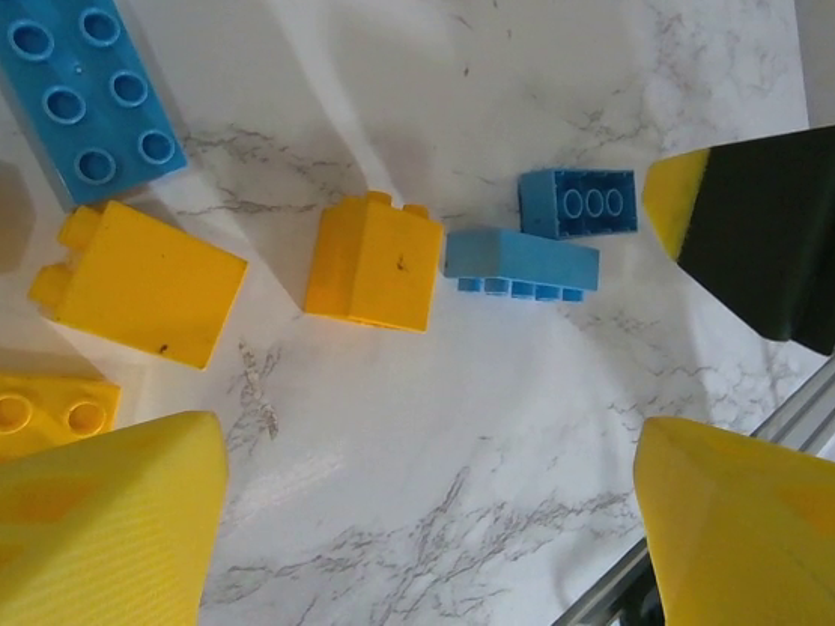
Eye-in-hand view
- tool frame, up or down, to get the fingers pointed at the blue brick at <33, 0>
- up
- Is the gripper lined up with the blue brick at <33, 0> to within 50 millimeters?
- no
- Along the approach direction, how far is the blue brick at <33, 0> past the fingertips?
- 8.5 centimeters
